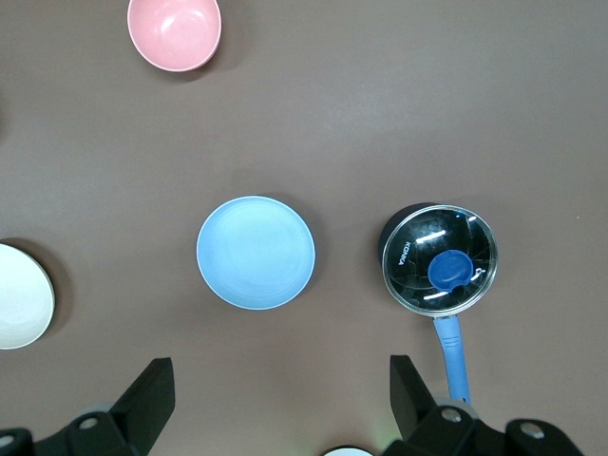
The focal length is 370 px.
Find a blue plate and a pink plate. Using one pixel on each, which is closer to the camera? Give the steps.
Blue plate: pixel (256, 244), depth: about 63.2 cm
Pink plate: pixel (176, 33), depth: about 55.5 cm
Comparison: 55.5 < 63.2
Closer to the camera: pink plate
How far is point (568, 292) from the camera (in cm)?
62.5
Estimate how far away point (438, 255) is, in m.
0.50
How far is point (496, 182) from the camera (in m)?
0.60
